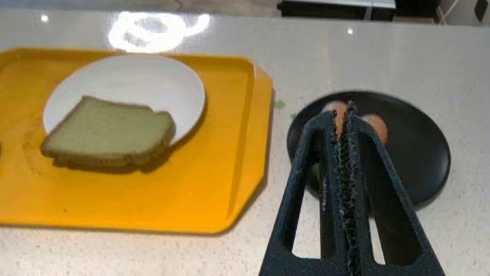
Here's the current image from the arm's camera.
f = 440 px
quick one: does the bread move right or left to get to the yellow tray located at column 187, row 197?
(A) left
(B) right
B

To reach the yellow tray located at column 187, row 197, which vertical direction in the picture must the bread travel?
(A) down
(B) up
A

